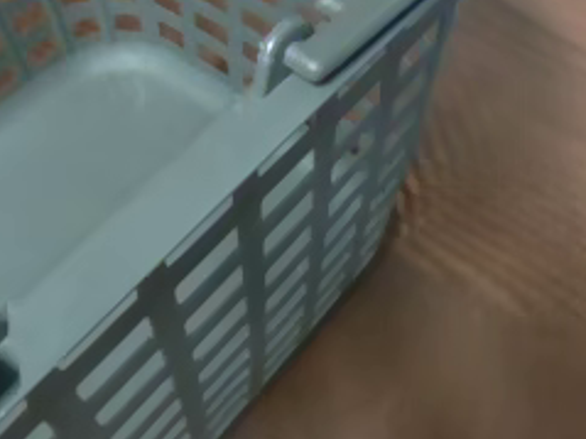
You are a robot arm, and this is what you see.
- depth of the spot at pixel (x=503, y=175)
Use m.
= 0.507
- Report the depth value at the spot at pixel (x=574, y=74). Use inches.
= 21.8
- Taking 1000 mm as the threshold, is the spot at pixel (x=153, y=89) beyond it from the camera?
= No.
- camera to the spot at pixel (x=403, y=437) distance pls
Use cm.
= 41.6
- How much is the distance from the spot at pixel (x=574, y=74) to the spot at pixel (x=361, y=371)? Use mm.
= 274
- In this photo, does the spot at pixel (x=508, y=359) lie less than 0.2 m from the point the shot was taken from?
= No.
